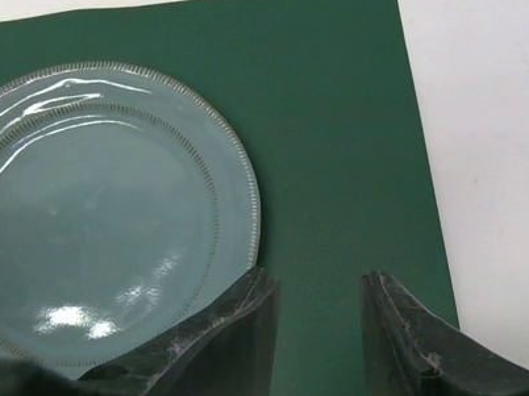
Find: distance between gripper tips and the placemat located at (330, 104).

Distance is 0.228 m.

How far to the side of the end effector does the plate located at (80, 216) lie?

That's 0.156 m left.

How far is the plate located at (80, 216) beyond where the jaws currently end, along the gripper axis?

About 0.131 m.

